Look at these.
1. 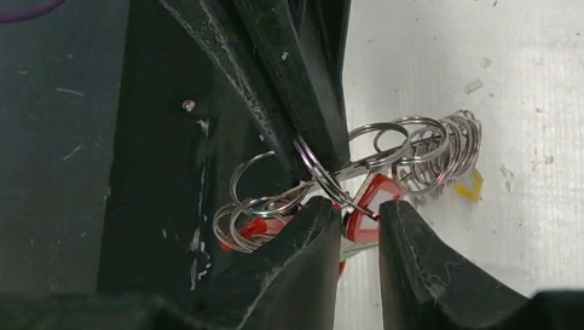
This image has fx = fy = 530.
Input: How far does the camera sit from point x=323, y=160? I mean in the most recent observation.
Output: About 13.6 cm.
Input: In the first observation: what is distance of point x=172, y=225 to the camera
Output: About 36.0 cm.
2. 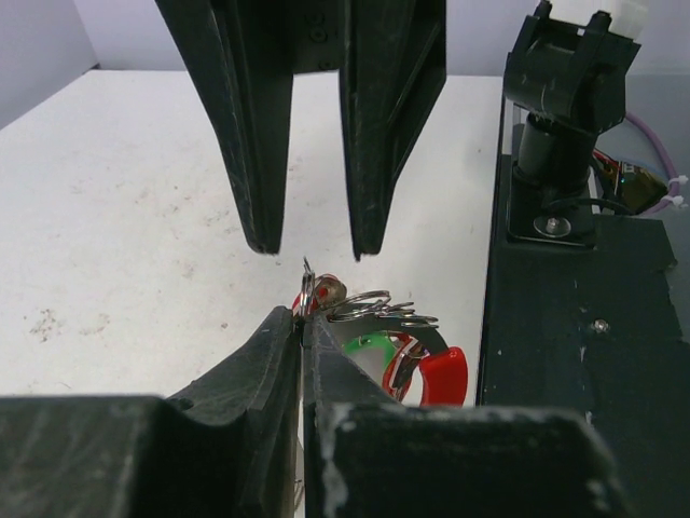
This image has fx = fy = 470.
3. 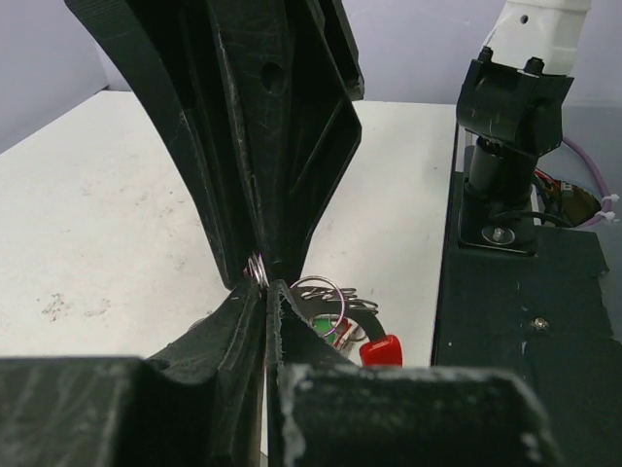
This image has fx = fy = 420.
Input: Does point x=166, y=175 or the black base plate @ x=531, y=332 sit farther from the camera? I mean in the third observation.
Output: Point x=166, y=175.
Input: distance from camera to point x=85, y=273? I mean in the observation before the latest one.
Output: About 42.2 cm.
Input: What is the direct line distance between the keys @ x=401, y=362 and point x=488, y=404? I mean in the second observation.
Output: About 16.7 cm.
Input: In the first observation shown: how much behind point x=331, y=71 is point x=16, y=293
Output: About 24.6 cm.
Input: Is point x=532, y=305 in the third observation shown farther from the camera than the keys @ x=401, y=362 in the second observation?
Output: Yes.
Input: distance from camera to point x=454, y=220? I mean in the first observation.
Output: About 30.1 cm.
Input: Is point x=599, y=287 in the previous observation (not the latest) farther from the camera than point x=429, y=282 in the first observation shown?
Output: Yes.
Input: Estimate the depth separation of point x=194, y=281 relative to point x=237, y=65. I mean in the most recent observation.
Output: About 28.3 cm.
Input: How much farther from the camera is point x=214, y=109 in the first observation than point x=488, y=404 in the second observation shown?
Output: 5.7 cm.
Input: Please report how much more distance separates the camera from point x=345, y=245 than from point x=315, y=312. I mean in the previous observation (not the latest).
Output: About 28.3 cm.
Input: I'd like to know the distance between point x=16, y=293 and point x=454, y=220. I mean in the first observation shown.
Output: About 30.2 cm.
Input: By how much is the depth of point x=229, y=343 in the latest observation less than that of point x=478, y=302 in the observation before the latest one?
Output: 28.5 cm.
